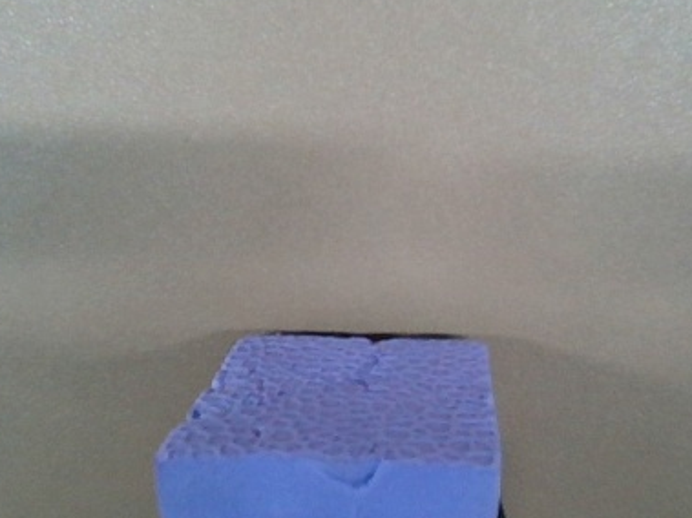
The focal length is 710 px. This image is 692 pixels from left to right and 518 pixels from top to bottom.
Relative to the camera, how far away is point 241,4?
6.41 inches

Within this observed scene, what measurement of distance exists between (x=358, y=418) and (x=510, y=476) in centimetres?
7.1

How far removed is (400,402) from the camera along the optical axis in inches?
5.43

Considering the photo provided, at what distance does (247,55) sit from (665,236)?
10.7 centimetres

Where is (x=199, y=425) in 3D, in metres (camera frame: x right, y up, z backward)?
(-0.027, -0.031, -0.131)

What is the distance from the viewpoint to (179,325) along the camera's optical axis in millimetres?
182

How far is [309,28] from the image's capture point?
162 mm

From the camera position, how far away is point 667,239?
16.5 centimetres

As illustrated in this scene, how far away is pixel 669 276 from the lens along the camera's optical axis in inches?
6.56

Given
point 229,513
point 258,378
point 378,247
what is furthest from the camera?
point 378,247

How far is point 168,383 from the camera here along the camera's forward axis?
0.19 metres

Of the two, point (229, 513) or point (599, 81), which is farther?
point (599, 81)

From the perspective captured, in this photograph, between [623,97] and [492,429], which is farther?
[623,97]

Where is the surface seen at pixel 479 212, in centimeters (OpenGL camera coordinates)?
(3.2, 1.1, -16.8)

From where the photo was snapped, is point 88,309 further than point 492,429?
Yes

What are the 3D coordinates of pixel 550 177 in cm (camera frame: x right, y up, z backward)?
(4.8, 1.9, -16.4)

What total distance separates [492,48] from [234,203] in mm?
70

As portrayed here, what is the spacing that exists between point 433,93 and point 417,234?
0.03 m

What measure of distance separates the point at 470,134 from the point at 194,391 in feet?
0.32

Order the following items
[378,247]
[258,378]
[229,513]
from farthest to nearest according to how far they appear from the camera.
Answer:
1. [378,247]
2. [258,378]
3. [229,513]

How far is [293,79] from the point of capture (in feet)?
0.54

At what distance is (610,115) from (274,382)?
0.316 feet

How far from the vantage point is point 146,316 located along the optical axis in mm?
183
